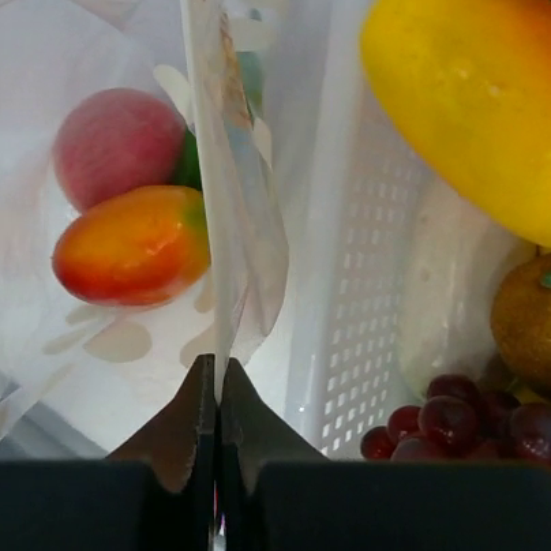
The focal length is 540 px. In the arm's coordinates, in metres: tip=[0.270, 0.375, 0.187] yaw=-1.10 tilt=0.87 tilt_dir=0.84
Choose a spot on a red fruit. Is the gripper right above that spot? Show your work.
Red fruit: pixel (404, 418)
Going straight down, the gripper lands at: (288, 335)
Error right in the image ≈ 0.043 m
Error up in the image ≈ -0.037 m
Image right, in the arm's axes = (cos(yaw), sin(yaw)) = (cos(-1.10), sin(-1.10)) = (0.454, -0.891)
Image up, in the arm's axes = (-sin(yaw), cos(yaw)) = (0.891, 0.454)
Move = error right × image right + error up × image up = 0.043 × (0.454, -0.891) + (-0.037) × (0.891, 0.454) = (-0.013, -0.055) m
Goal = tip + move = (0.270, 0.375) + (-0.013, -0.055) = (0.257, 0.320) m
Length of the move = √((-0.013)² + (-0.055)²) = 0.057 m
Lined up (within 0.02 m)? 0.057 ≥ 0.02, so no
